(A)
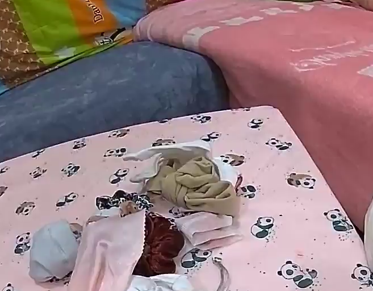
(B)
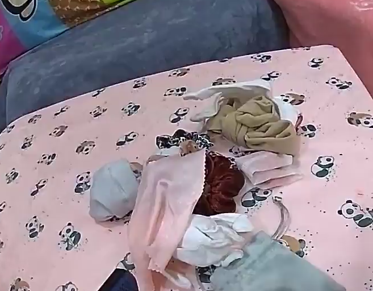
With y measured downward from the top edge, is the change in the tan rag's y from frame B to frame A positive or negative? Positive
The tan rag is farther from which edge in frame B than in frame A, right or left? Left
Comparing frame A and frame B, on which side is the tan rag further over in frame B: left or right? Right
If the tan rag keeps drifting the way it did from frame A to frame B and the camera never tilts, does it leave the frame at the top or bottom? Top
